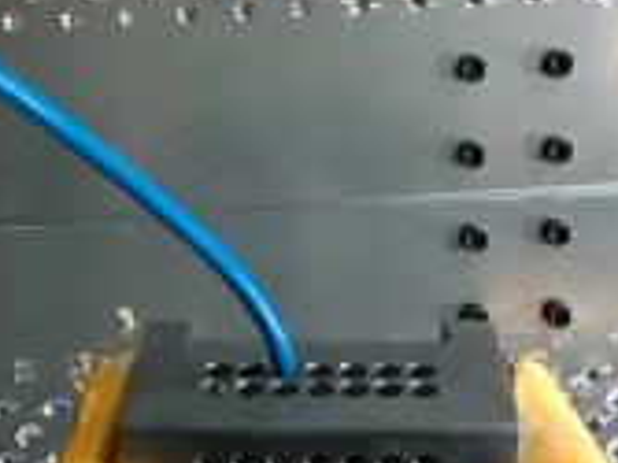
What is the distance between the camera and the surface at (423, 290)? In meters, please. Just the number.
0.408
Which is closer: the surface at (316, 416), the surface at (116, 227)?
surface at (316, 416)
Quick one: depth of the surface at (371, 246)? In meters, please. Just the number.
0.404
